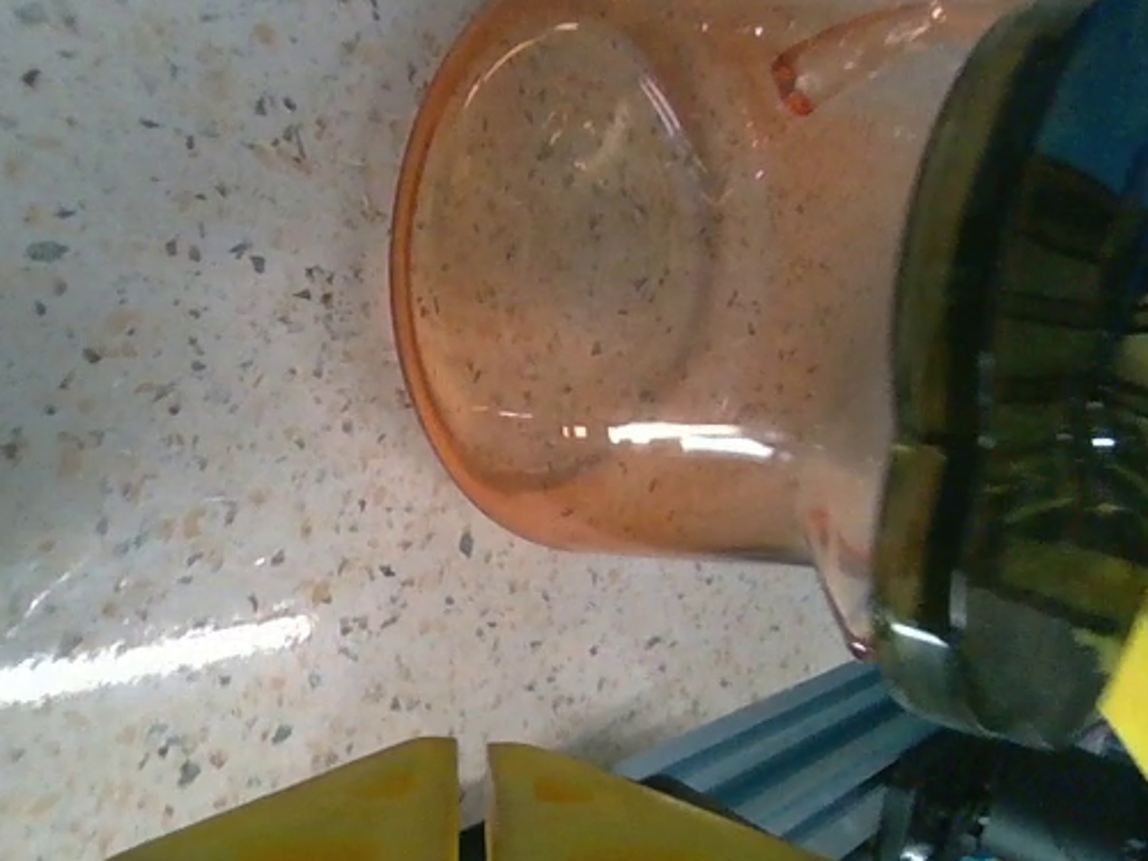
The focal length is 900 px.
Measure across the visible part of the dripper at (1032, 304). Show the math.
True size ≈ 7.6 cm
Endpoints: (1032, 3), (1032, 745)
Size in pixels = 745 - 3 = 742 px
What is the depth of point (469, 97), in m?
0.147
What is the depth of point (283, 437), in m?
0.138
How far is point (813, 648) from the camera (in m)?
0.283
